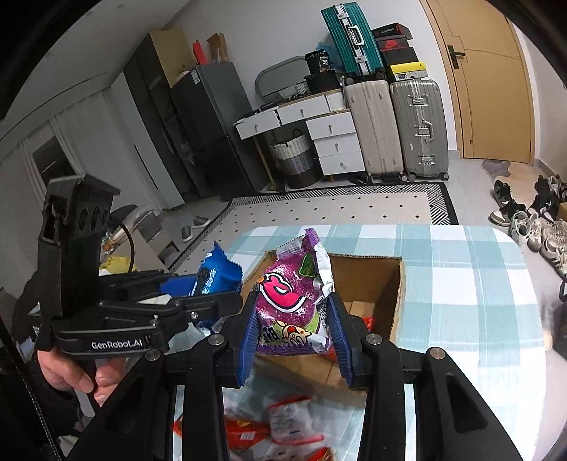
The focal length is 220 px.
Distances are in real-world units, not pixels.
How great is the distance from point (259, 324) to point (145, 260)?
137.0 cm

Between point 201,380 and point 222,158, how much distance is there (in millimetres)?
2199

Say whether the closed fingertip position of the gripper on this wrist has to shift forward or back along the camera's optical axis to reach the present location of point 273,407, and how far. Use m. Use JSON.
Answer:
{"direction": "forward", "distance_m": 0.085}

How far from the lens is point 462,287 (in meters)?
0.260

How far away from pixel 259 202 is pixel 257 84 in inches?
47.61

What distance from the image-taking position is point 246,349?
75 millimetres

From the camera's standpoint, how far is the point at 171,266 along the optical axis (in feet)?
5.338

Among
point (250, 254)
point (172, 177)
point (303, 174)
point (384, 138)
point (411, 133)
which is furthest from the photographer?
point (172, 177)

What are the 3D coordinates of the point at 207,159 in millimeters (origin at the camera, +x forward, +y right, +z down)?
(2053, -910, -902)

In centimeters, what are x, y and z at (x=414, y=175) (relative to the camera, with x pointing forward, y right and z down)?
(136.6, 89.1, -50.9)

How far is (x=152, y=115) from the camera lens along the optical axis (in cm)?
190.8

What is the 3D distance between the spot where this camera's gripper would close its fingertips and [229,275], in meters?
0.057

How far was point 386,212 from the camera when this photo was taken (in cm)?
121.3

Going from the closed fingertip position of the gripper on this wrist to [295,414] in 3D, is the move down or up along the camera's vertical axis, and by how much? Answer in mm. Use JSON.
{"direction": "down", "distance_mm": 158}

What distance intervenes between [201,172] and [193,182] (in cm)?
27.5

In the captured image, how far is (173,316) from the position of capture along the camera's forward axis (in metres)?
0.115

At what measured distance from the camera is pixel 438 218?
1011 mm

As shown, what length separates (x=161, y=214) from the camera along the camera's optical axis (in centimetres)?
303.9

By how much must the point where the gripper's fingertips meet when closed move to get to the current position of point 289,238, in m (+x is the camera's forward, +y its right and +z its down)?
(0.399, -0.011, -0.053)

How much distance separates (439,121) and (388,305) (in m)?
1.422

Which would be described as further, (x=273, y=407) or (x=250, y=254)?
(x=250, y=254)

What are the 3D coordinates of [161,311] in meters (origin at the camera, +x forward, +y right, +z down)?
(0.105, -0.076, 0.039)

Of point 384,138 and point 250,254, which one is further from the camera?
point 384,138

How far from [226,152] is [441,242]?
198.3 cm

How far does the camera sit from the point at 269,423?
0.676 ft

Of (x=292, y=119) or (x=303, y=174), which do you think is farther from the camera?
(x=303, y=174)

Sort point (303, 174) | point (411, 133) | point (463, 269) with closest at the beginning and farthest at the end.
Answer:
point (463, 269)
point (411, 133)
point (303, 174)
